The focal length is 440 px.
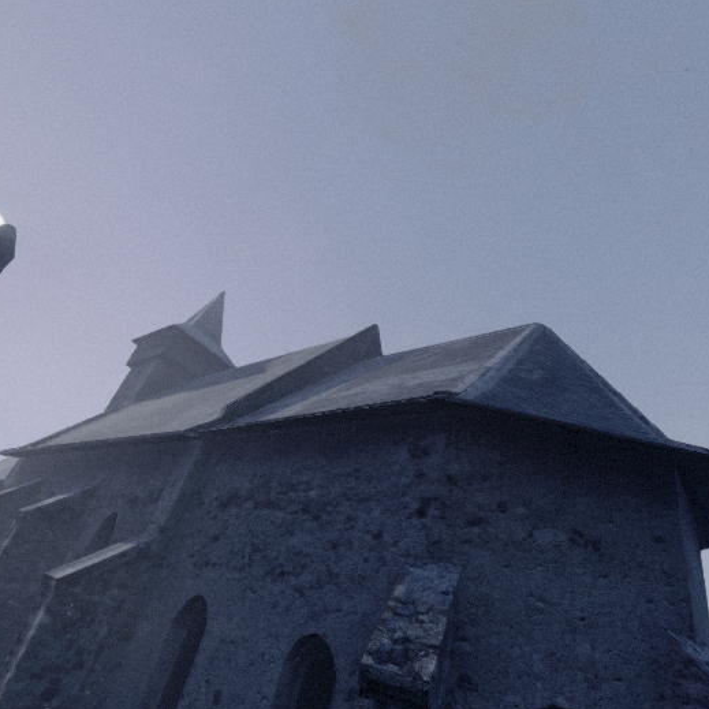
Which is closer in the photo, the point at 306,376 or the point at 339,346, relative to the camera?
the point at 306,376

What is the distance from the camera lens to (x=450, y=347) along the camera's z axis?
11508mm

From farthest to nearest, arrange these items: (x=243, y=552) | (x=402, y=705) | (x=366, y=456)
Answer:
(x=243, y=552) > (x=366, y=456) > (x=402, y=705)

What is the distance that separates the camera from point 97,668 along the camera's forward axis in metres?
7.53

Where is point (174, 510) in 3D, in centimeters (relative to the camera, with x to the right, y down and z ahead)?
(-367, 325, 905)

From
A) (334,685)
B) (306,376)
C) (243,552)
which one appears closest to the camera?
(334,685)

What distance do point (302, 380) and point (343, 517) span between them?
20.8 ft

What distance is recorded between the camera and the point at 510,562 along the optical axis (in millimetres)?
5287

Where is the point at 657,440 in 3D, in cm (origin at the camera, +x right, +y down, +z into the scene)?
(454, 131, 621)

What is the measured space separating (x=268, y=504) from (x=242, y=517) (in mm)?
654

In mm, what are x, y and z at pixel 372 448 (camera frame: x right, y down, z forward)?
(304, 1553, 6957)

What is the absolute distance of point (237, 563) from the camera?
7383 mm

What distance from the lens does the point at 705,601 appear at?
6686 millimetres

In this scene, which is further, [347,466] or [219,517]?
[219,517]

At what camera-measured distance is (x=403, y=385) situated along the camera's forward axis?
8386mm

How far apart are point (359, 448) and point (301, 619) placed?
8.46ft

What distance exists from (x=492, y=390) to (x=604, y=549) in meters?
2.71

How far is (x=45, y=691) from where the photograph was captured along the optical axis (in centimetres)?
701

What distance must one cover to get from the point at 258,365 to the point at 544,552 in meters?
14.4

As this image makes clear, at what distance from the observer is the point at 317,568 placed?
6257mm

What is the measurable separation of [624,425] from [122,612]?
30.5 feet

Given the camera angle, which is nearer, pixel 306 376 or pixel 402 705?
pixel 402 705

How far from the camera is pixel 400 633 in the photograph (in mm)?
4262
